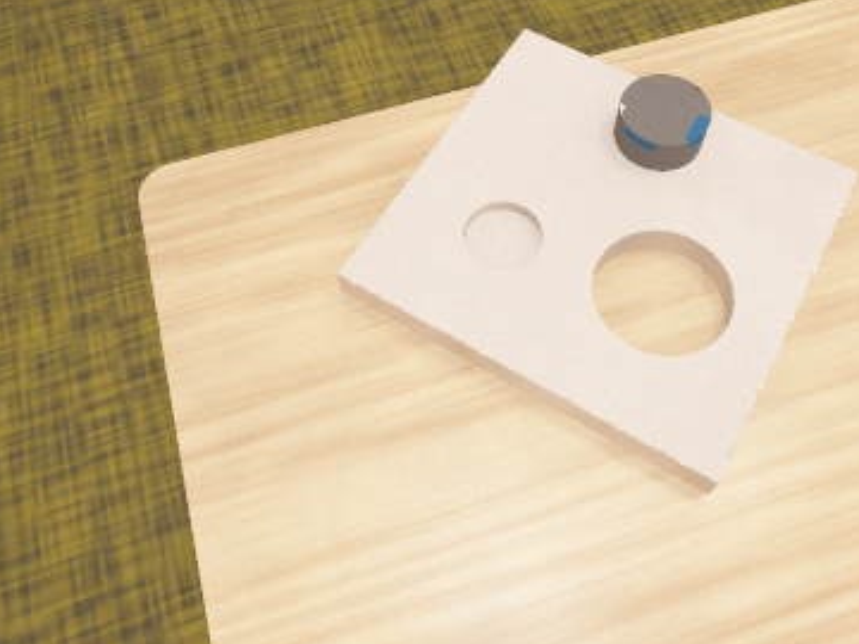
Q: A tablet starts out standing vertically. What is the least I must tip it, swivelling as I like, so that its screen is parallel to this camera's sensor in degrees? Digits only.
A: 65
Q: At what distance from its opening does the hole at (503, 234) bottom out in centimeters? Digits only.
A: 0.6
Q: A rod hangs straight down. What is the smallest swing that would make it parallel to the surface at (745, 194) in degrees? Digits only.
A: 90
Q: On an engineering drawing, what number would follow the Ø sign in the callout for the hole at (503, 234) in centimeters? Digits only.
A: 2.7
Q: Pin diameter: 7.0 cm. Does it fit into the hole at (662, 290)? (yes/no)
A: No
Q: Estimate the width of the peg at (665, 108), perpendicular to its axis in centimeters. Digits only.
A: 3.2
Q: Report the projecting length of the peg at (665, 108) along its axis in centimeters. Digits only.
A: 1.5
